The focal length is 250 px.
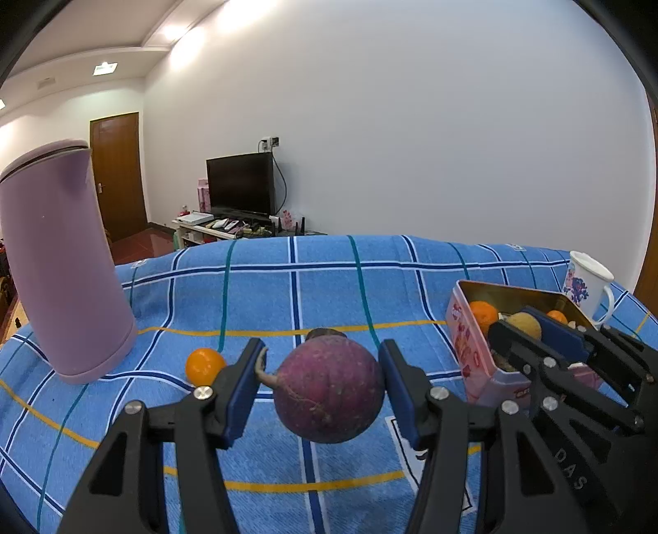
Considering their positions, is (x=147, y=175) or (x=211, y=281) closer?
(x=211, y=281)

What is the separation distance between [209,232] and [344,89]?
1.35 meters

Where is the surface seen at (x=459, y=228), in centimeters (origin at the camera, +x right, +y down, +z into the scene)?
(71.3, -27.3, 114.3)

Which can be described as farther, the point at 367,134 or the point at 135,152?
the point at 135,152

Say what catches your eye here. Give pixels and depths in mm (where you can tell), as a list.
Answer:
- round purple root fruit (329, 407): 86 mm
- small orange (204, 366): 168 mm
- blue checked cloth (329, 288): 287 mm
- tall lilac canister (66, 288)

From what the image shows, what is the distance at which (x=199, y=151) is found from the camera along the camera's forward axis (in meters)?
2.09

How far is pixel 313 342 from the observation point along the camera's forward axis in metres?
0.10

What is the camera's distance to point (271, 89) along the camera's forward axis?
139.9cm

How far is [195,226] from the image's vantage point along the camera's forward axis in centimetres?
184.3

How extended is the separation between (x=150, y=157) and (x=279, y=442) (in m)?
4.22

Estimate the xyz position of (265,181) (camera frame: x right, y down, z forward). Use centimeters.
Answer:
(-38.6, -67.3, 157.5)

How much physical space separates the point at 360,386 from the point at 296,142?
1.70 metres

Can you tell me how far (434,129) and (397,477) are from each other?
1362 millimetres

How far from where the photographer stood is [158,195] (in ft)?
9.85

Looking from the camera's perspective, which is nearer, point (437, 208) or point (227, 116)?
point (437, 208)

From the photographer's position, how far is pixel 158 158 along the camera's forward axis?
8.738ft

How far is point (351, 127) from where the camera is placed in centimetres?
124.6

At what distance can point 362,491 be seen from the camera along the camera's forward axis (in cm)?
11.4
